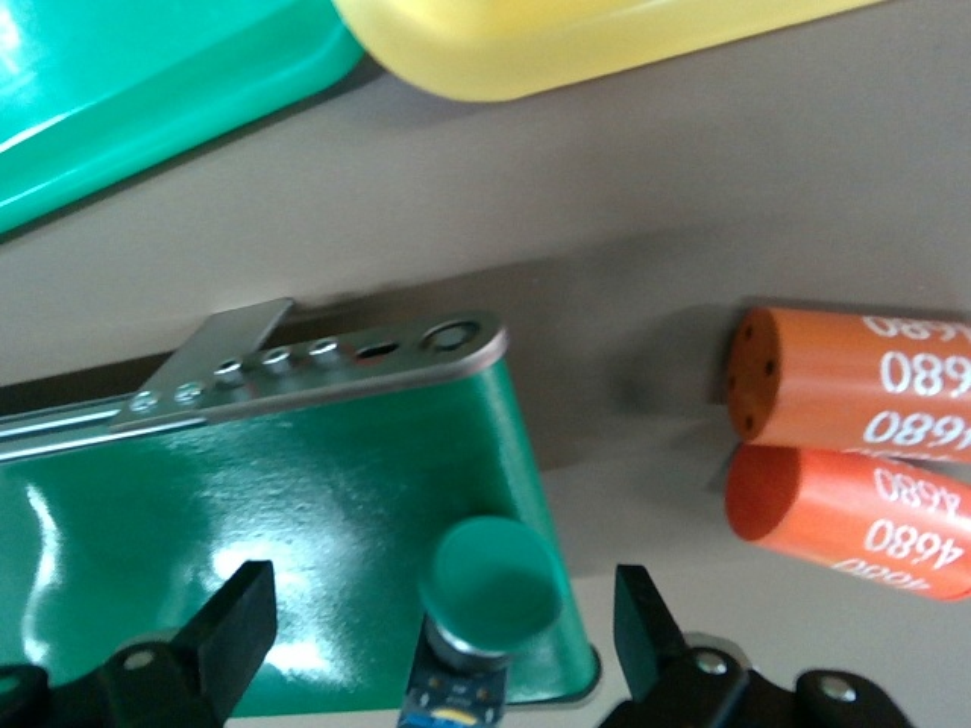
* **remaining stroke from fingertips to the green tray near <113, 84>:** 2.9 cm
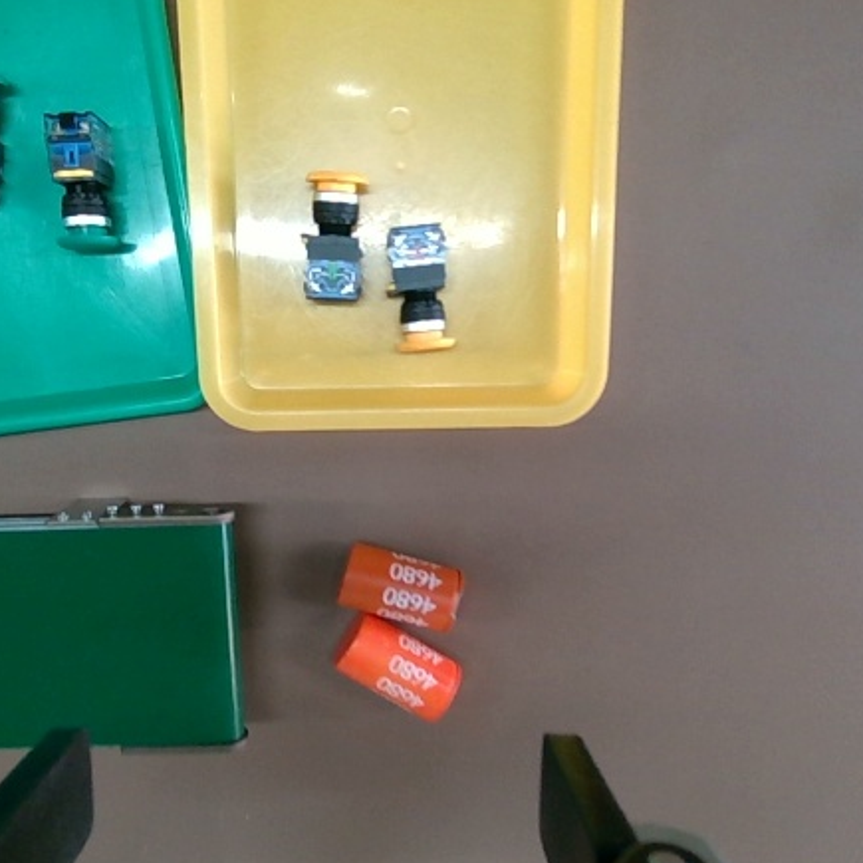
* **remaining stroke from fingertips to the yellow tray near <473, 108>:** 35.8 cm
